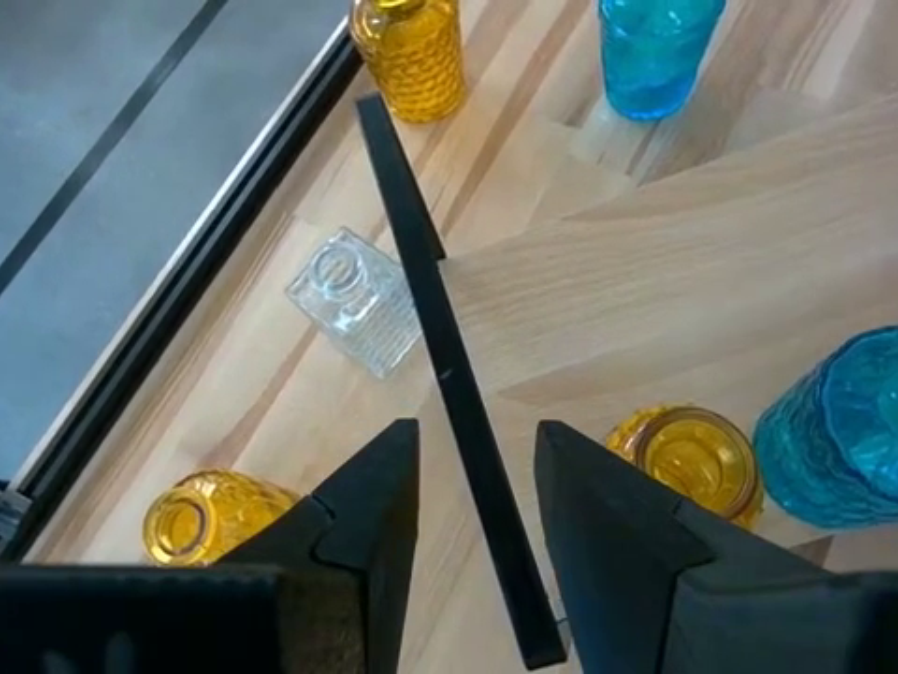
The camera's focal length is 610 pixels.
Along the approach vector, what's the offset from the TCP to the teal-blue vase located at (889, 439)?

2.8 inches

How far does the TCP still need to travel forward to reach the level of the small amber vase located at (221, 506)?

5.7 inches

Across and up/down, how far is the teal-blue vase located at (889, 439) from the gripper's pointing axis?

5.3 inches right, then 1.5 inches down

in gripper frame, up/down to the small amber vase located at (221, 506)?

4.5 inches down

